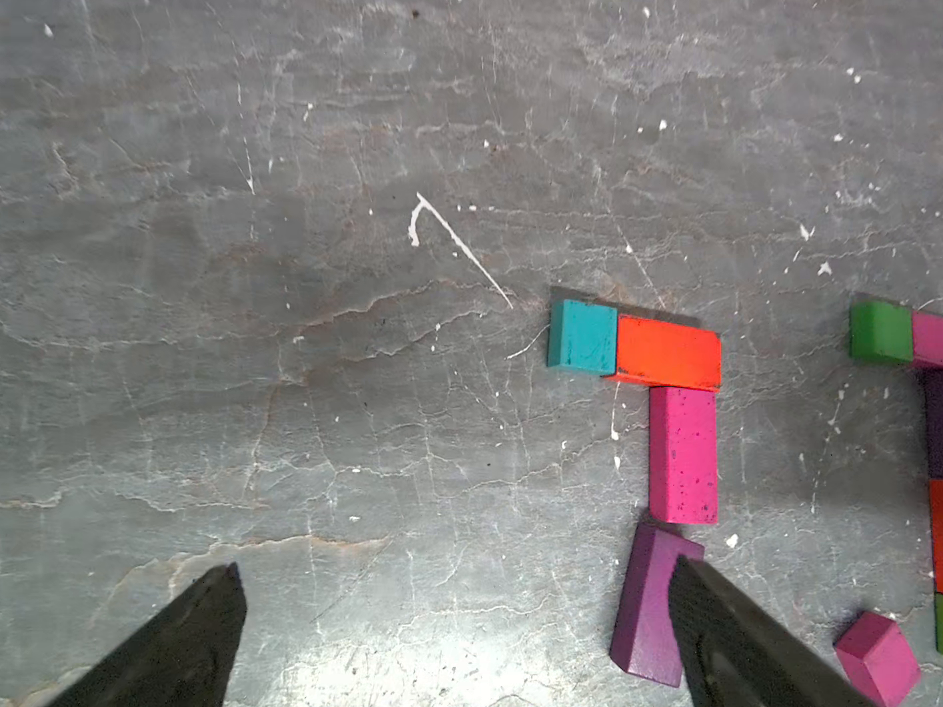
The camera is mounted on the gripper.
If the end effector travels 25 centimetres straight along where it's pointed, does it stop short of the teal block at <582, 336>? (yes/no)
no

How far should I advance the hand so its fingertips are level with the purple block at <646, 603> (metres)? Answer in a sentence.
To be level with the purple block at <646, 603>, the gripper must still advance 0.070 metres.

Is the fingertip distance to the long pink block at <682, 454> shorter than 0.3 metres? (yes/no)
yes

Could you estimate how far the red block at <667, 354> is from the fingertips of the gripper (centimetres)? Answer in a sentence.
The red block at <667, 354> sits 17.1 centimetres from the gripper's fingertips.

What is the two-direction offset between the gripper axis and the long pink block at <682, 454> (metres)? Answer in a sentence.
In the gripper frame, pointing the fingers straight at the long pink block at <682, 454> calls for a shift of 0.110 metres right and 0.057 metres down.

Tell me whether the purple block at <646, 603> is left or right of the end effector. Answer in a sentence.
For alignment with the purple block at <646, 603>, the direction of travel is right.

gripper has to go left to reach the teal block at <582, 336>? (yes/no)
no

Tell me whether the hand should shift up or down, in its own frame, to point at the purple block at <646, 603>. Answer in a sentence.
In the gripper's frame, pointing straight at the purple block at <646, 603> requires the gripper to move down.

